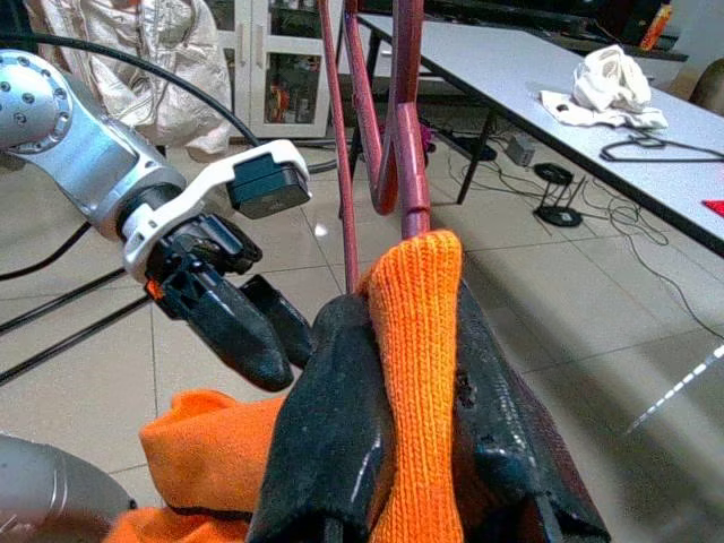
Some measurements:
Query: Taking point x=500, y=518 as the closer one, how much farther is point x=669, y=135?
1: 87.9 cm 2: 303.9 cm 3: 201.0 cm 4: 133.0 cm
Result: 1
Query: Out of point x=156, y=477 and point x=591, y=146, which one is the farther away?
1: point x=156, y=477 2: point x=591, y=146
Result: 2
Query: What's the camera depth reading for point x=263, y=333?
1: 9.8 cm 2: 4.6 cm 3: 21.0 cm 4: 2.2 cm
Result: 3
Query: Point x=175, y=479 and point x=600, y=151: which one is nearer to the camera?
1: point x=175, y=479 2: point x=600, y=151
Result: 1
Query: How far is it from point x=500, y=518 over to point x=175, y=479?
1: 26.3 cm 2: 7.4 cm 3: 13.9 cm
Result: 3
